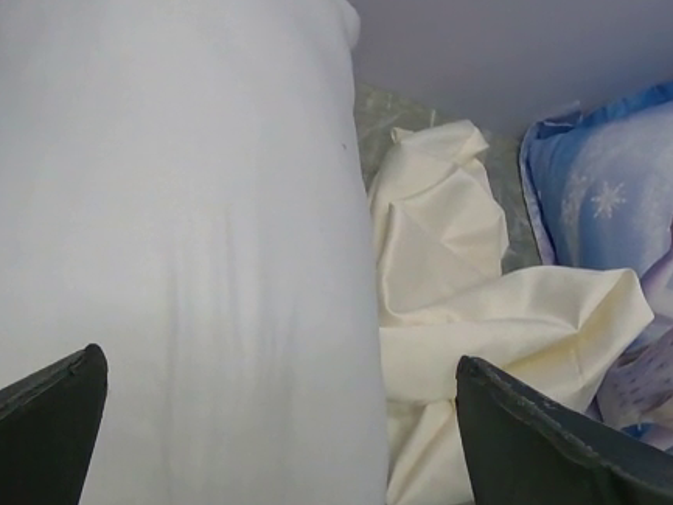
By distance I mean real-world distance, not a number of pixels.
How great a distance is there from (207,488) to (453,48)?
2.024 feet

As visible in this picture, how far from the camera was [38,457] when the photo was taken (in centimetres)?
10.7

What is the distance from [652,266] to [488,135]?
0.985 ft

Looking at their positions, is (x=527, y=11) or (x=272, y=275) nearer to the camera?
(x=272, y=275)

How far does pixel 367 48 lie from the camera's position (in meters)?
0.715

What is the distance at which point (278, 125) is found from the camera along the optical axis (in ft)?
1.146

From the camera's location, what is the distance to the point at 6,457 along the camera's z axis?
0.096 meters

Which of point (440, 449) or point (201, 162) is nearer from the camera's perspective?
point (201, 162)

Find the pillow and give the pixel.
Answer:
(151, 306)

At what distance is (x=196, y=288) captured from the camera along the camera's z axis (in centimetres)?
27.2

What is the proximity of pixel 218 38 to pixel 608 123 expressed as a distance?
1.871 feet

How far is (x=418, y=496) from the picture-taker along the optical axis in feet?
1.497

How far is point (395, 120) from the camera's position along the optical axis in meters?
0.755

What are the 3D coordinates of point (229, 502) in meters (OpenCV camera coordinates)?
(-0.046, 0.106, 0.250)

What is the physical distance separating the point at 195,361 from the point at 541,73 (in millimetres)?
661

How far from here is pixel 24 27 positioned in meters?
0.338

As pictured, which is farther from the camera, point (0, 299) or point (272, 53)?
point (272, 53)

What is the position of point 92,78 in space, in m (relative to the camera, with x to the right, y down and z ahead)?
(-0.127, -0.090, 0.314)
